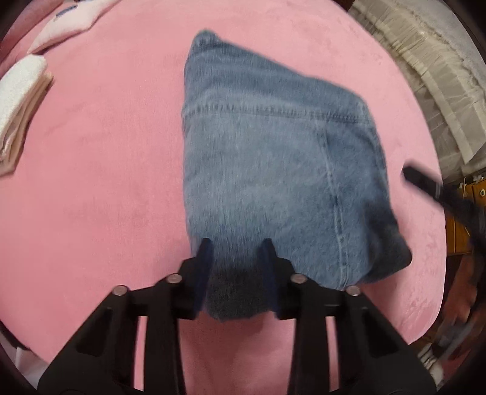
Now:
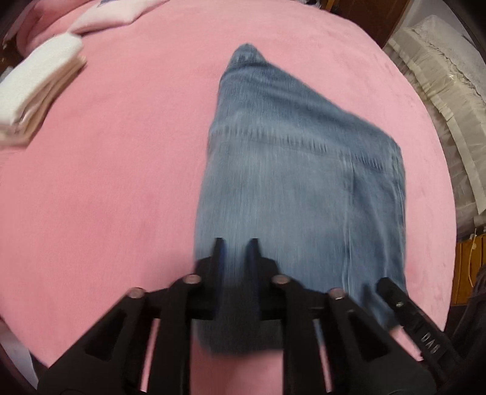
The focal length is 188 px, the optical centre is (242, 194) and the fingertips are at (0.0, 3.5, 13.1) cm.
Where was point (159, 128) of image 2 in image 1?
[134, 123]
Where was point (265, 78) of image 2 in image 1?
[227, 57]
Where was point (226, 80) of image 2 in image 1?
[191, 65]
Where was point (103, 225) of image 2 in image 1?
[99, 223]
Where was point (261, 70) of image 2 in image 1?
[222, 50]
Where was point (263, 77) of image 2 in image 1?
[225, 56]
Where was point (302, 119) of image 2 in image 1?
[268, 88]
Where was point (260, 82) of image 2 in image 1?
[223, 61]
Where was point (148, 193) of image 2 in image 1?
[134, 184]
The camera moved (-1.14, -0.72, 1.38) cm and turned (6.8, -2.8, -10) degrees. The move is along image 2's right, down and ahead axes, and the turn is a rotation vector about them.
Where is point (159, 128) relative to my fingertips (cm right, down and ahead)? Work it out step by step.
In image 1: (134, 123)
Lens distortion: too large to triangulate
Depth ≈ 20.4 cm
Right of the camera ≈ -10.2 cm
Down from the camera ≈ -8.2 cm
From the fingertips = (right, down, depth) - fingertips = (-10.2, -8.2, 20.4) - (0.0, 3.5, 13.1) = (-10.2, -11.7, 7.3) cm
Between the fingers? no
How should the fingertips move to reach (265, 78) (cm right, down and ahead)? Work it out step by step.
In image 1: (227, 57)
Lens distortion: too large to triangulate
Depth ≈ 22.0 cm
Right of the camera ≈ 3.1 cm
Down from the camera ≈ -15.9 cm
From the fingertips = (right, down, depth) - fingertips = (3.1, -15.9, 22.0) - (0.0, 3.5, 13.1) = (3.1, -19.4, 8.9) cm
Between the fingers? no
